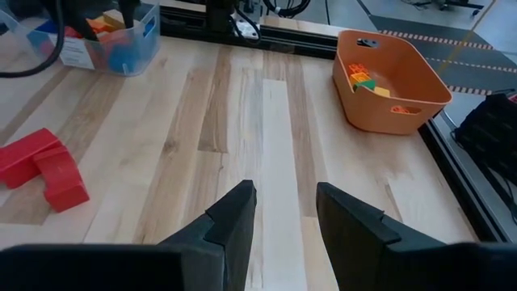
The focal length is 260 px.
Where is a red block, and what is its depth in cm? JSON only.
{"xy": [18, 169], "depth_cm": 26.7}
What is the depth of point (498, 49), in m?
3.041
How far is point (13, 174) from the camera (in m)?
0.265
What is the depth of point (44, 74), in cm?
39.5
